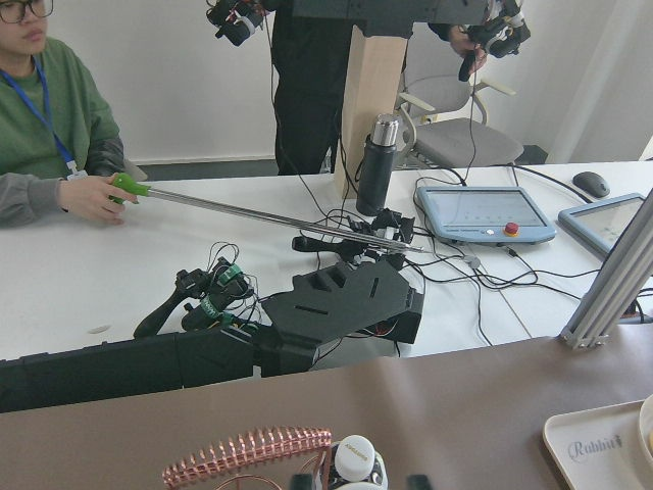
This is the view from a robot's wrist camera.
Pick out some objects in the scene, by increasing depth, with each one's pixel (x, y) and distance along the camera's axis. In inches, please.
- beige rectangular tray: [598, 448]; 24.2 in
- white bowl: [646, 412]; 25.8 in
- dark thermos bottle: [380, 150]; 40.8 in
- blue lanyard: [66, 156]; 46.9 in
- black computer mouse: [593, 184]; 51.1 in

